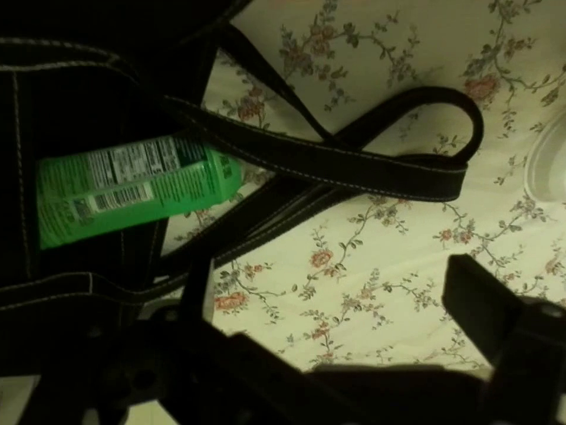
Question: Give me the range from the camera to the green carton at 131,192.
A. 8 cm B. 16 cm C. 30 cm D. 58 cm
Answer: C

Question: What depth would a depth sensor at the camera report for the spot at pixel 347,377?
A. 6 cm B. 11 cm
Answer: B

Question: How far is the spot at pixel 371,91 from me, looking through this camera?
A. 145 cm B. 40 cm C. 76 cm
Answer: B

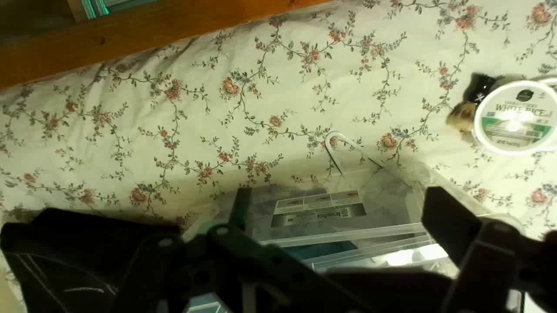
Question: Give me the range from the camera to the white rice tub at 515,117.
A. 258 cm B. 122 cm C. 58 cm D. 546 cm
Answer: C

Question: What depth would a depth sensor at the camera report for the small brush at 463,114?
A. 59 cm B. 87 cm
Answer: A

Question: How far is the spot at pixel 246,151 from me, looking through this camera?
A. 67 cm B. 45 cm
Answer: A

